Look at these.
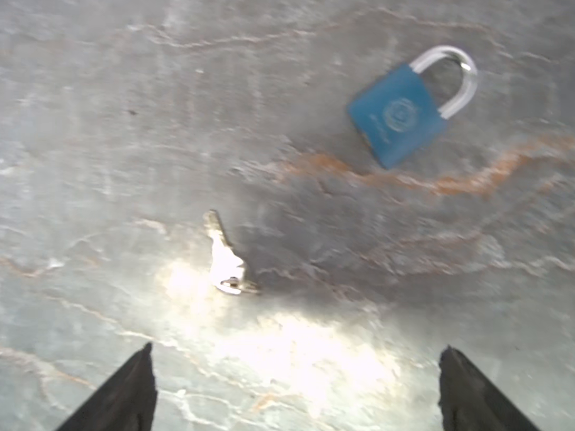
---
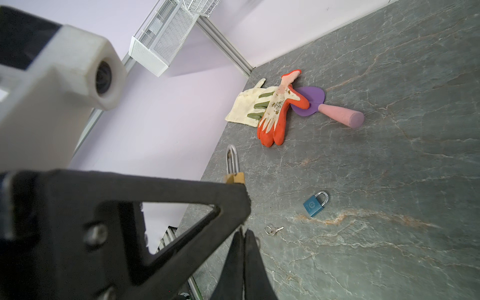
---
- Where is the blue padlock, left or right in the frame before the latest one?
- Right.
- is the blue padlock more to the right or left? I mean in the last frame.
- Right.
